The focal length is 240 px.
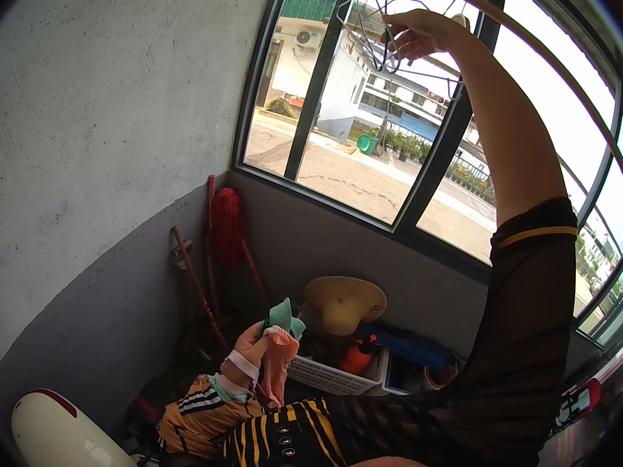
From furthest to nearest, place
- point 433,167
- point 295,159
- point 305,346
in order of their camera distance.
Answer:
point 305,346, point 295,159, point 433,167

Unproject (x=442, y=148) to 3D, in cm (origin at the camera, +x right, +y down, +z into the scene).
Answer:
(45.2, -28.5, 69.0)

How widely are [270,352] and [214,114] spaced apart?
753mm

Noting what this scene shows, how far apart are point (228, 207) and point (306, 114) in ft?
1.58

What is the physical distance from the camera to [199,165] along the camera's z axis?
760 mm

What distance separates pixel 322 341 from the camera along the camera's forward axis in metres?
1.26

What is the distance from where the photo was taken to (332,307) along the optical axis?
3.423ft

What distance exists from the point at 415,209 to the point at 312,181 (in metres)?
2.92

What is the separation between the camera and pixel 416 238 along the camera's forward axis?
0.88m

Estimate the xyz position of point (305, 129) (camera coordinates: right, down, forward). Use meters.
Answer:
(-0.023, -0.409, 0.874)

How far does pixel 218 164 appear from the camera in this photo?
0.88 meters

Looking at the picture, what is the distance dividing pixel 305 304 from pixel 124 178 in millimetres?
988

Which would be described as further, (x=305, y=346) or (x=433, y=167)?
(x=305, y=346)

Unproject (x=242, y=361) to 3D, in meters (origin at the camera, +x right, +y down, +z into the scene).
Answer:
(-0.098, 0.187, 0.299)

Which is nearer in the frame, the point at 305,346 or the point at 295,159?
the point at 295,159

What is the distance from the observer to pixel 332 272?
4.200 feet

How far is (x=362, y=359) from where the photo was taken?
3.621 ft

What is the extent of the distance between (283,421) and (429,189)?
84.5cm

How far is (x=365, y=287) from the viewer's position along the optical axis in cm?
102.8

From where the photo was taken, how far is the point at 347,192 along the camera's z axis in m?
3.63

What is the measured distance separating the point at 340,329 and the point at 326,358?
450 mm

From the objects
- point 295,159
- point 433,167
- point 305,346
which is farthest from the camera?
point 305,346
